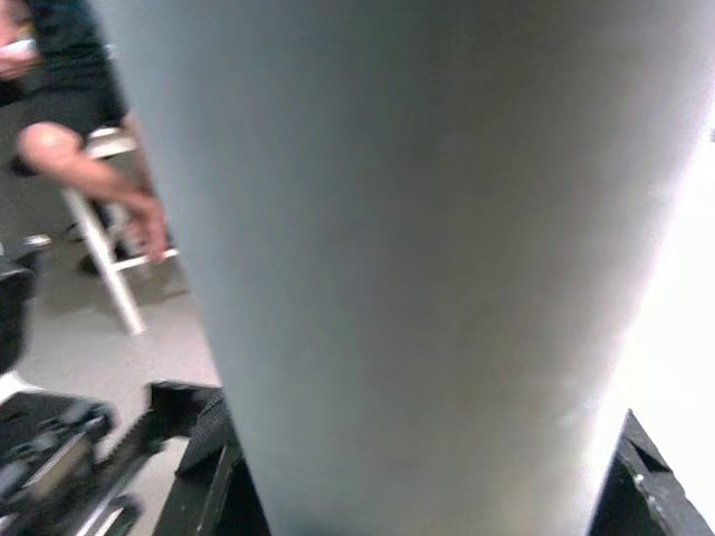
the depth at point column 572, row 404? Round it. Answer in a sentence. Point column 572, row 404 is at a depth of 5 centimetres.
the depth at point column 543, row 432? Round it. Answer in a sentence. Point column 543, row 432 is at a depth of 5 centimetres.
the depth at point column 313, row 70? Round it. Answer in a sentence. Point column 313, row 70 is at a depth of 4 centimetres.
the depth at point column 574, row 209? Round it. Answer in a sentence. Point column 574, row 209 is at a depth of 4 centimetres.
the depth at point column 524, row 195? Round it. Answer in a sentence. Point column 524, row 195 is at a depth of 4 centimetres.
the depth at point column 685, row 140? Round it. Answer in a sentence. Point column 685, row 140 is at a depth of 4 centimetres.
